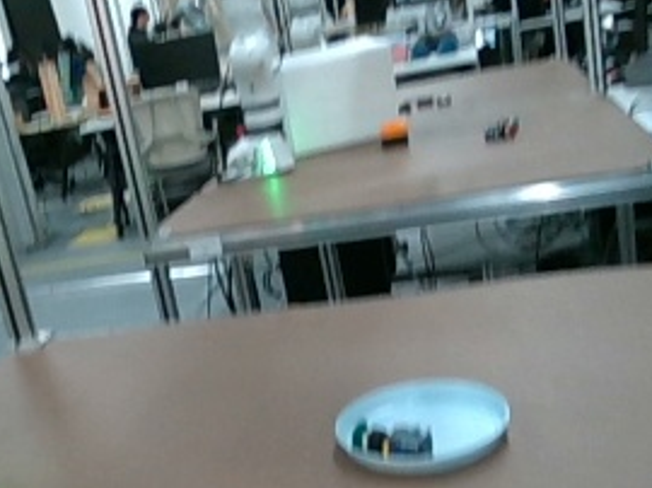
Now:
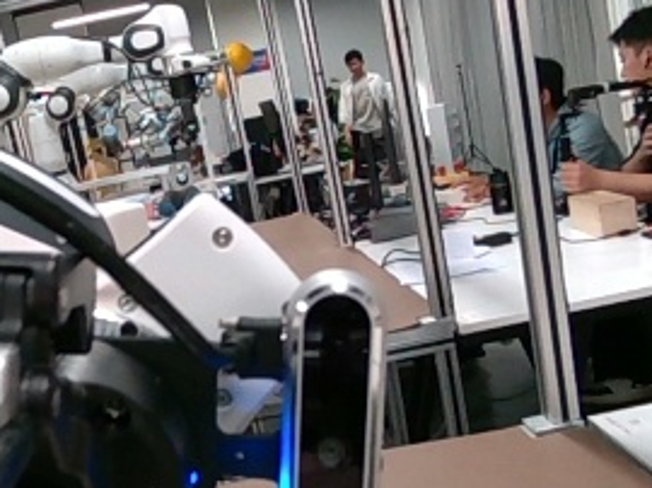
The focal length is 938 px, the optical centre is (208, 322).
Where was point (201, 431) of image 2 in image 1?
moved
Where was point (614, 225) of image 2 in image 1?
out of view
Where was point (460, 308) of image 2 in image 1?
out of view
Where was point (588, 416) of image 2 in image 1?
out of view
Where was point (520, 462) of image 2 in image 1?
out of view
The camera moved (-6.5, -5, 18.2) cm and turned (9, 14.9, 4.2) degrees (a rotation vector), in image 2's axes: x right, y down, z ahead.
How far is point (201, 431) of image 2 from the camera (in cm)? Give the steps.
In image 1: it moved, so can't triangulate
Depth by eye ≈ 26.7 cm
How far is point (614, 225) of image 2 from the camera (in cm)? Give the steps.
In image 1: out of view, so can't triangulate
Depth by eye ≈ 252.0 cm
